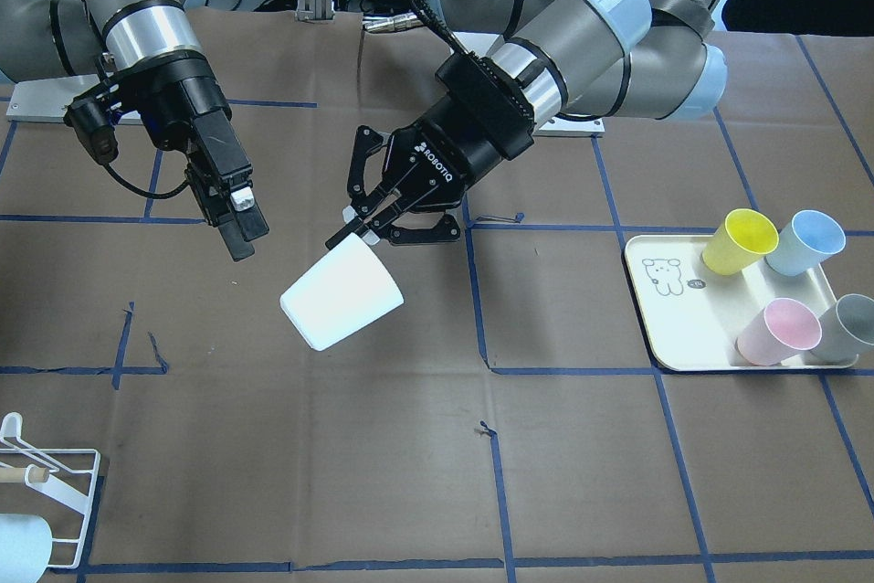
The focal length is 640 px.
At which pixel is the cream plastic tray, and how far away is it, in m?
(693, 317), 0.920 m
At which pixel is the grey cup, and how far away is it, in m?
(854, 323), 0.880 m
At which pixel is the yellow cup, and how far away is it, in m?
(743, 238), 0.937 m
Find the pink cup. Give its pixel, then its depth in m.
(786, 328), 0.873 m
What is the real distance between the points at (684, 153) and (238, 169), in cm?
88.3
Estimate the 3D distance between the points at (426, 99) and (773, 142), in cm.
60.7
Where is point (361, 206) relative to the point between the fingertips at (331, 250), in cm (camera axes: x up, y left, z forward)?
3.6, -2.5, -1.0
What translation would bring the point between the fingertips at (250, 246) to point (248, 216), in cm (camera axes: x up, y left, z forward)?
2.2, -0.8, -5.4
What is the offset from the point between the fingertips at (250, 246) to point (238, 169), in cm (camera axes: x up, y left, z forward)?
5.7, -0.2, -6.7
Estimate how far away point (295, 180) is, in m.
1.003
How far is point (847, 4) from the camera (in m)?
2.009
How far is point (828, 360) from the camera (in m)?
0.884
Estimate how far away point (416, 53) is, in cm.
114.2
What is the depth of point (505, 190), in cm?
102.8
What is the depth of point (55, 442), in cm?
79.3
